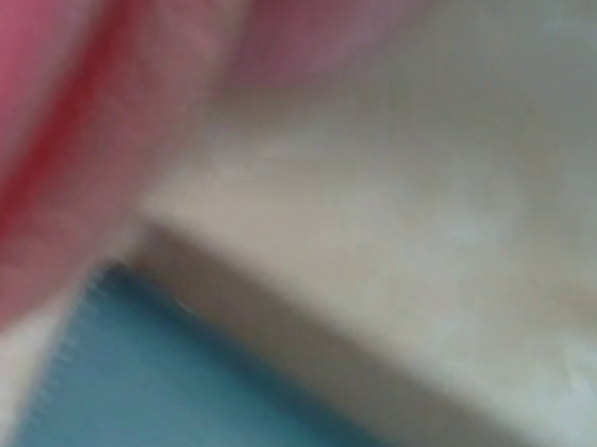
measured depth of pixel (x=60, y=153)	11.2 cm.
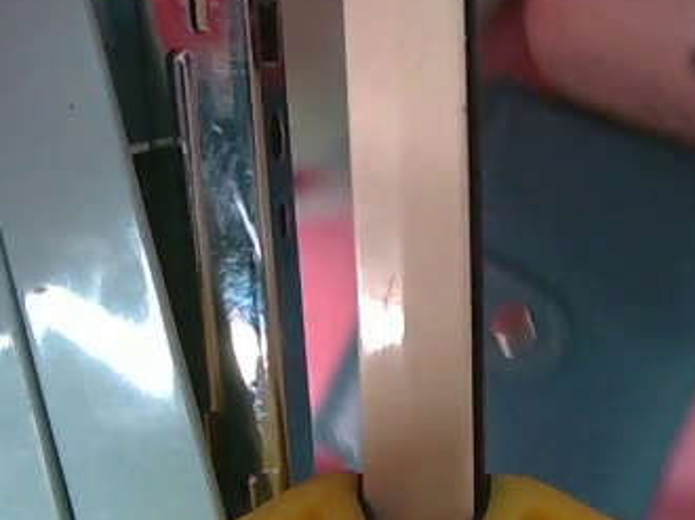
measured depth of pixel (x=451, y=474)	7.9 cm.
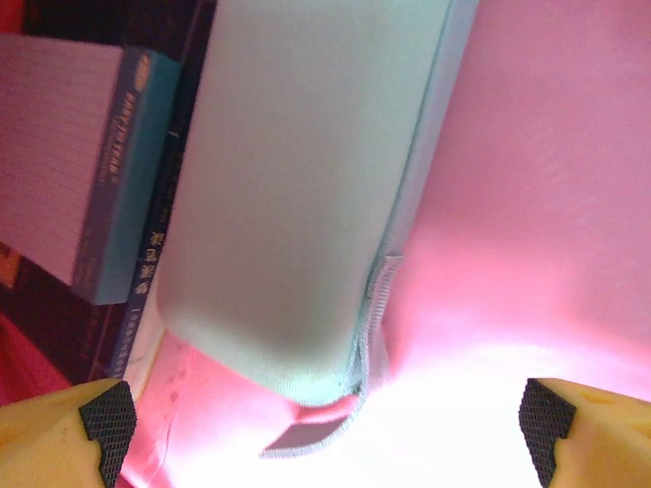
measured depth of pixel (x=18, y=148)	17.3 cm.
